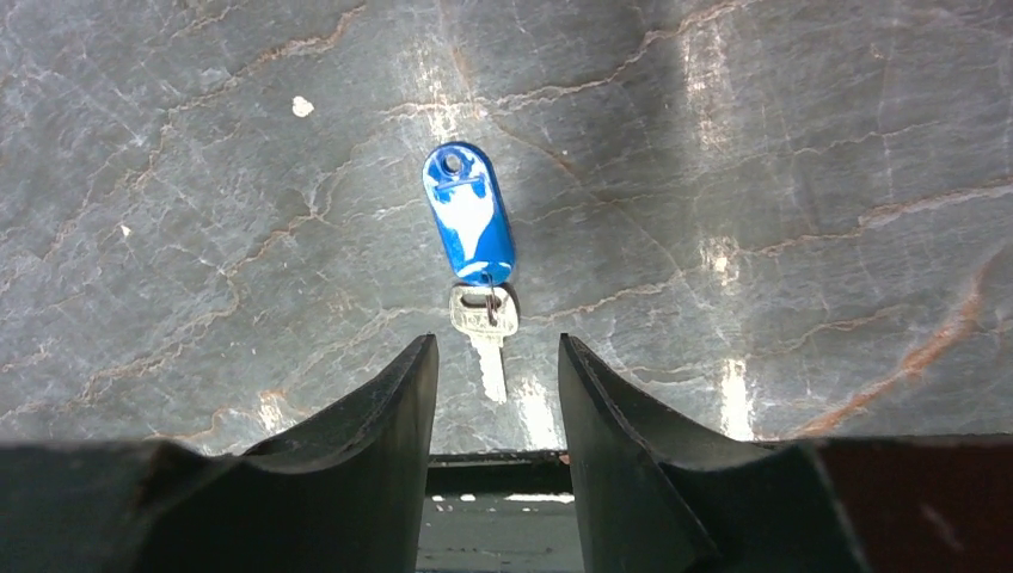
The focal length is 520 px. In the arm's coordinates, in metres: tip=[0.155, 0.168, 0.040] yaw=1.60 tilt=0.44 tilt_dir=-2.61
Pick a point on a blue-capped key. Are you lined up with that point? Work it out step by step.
Blue-capped key: at (459, 178)
Going straight down, the gripper lands at: (519, 294)
Gap right in the image ≈ -0.019 m
Gap up in the image ≈ 0.041 m
Image right, in the arm's axes = (cos(yaw), sin(yaw)) = (cos(1.60), sin(1.60)) = (-0.029, 1.000)
Image up, in the arm's axes = (-sin(yaw), cos(yaw)) = (-1.000, -0.029)
Move = gap right · image right + gap up · image up = -0.019 · (-0.029, 1.000) + 0.041 · (-1.000, -0.029) = (-0.040, -0.020) m
Target = tip + move = (0.155, 0.168) + (-0.040, -0.020) = (0.115, 0.148) m
Length of the move = √((-0.040)² + (-0.020)²) = 0.045 m
Lined up (within 0.02 m)? 0.045 ≥ 0.02, so no
